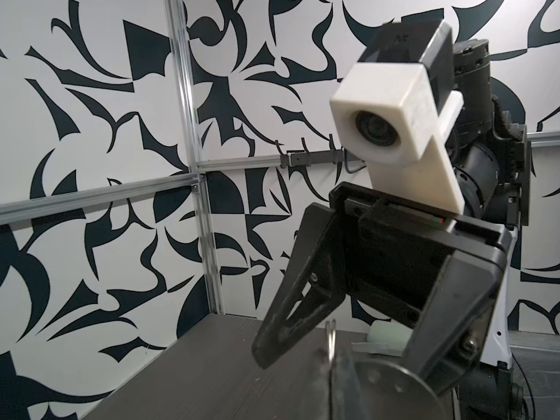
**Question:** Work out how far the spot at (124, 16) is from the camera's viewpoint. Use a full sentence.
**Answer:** In this image, the depth of the spot at (124, 16) is roughly 796 mm.

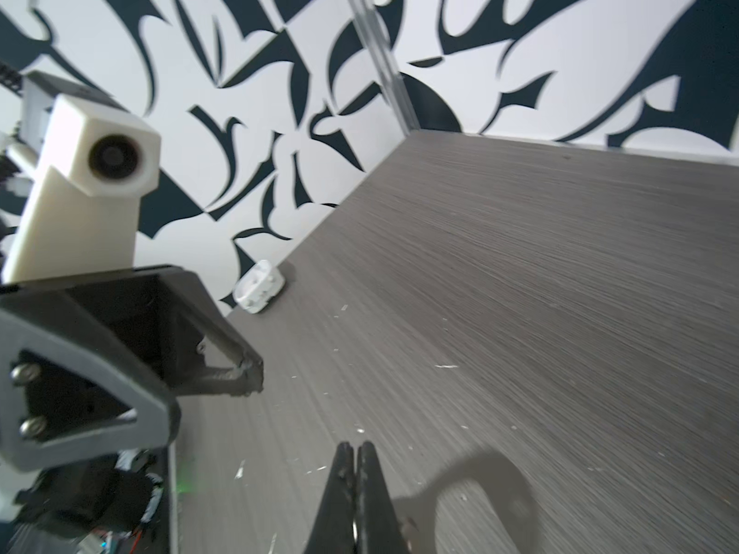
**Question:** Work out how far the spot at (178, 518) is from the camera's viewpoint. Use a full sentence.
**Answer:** In this image, the depth of the spot at (178, 518) is roughly 387 mm.

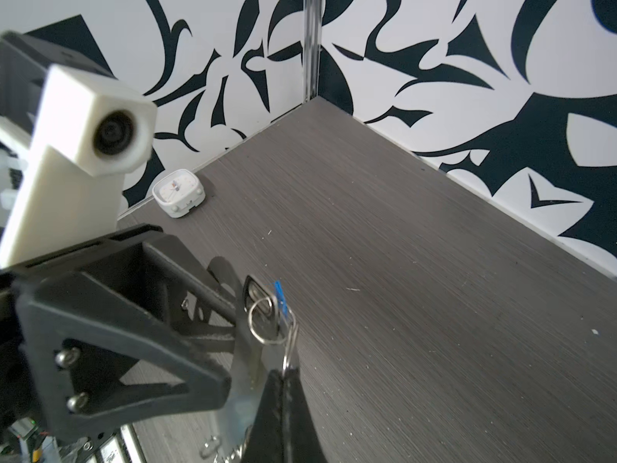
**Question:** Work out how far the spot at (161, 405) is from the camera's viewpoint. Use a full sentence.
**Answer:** In this image, the depth of the spot at (161, 405) is roughly 103 mm.

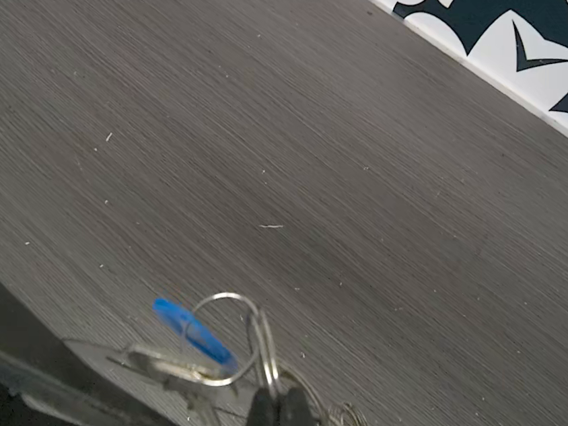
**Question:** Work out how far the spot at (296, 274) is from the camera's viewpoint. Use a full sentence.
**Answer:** In this image, the depth of the spot at (296, 274) is roughly 436 mm.

